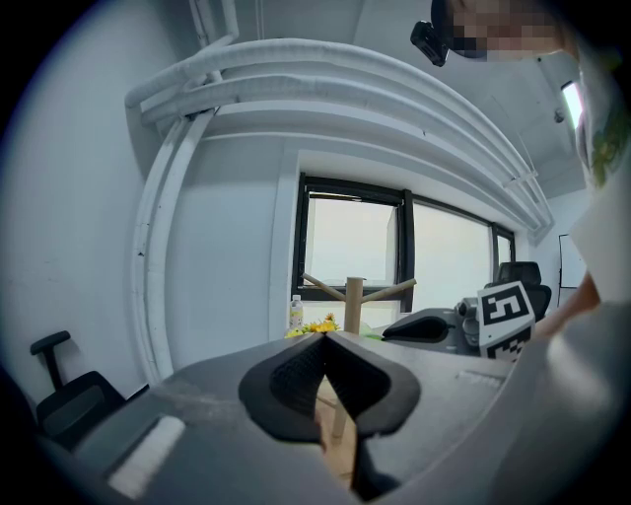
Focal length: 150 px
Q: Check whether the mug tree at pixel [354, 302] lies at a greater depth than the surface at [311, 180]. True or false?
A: false
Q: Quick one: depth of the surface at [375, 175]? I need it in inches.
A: about 39.6 inches
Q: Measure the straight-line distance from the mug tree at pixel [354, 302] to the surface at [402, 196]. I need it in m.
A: about 1.311 metres
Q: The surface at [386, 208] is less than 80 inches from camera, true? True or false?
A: true
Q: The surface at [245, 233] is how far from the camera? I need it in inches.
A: about 29.6 inches
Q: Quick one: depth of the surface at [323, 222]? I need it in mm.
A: about 1149 millimetres
